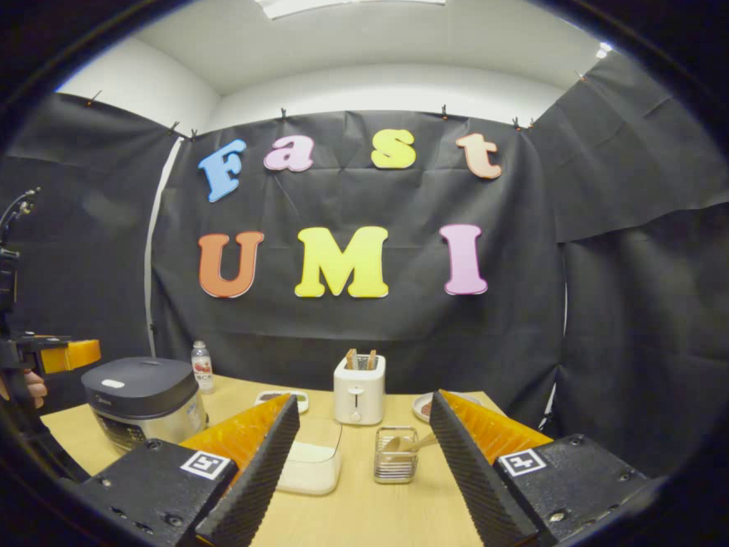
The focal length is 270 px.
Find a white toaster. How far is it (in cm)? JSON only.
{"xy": [357, 382], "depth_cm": 59.0}
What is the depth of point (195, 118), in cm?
87.3
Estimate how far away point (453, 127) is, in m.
1.013
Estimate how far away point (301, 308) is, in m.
0.980
